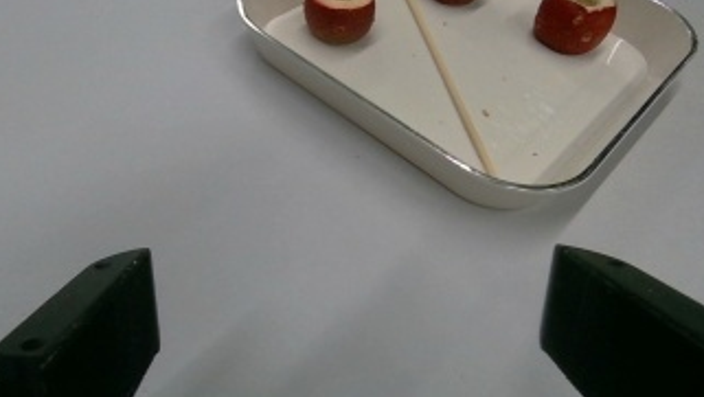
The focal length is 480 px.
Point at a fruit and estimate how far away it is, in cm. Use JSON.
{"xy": [338, 7], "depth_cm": 18.4}
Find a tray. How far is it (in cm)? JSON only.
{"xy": [492, 187], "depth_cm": 14.3}
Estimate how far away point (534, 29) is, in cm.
21.7
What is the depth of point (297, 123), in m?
0.18
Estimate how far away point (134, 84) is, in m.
0.18
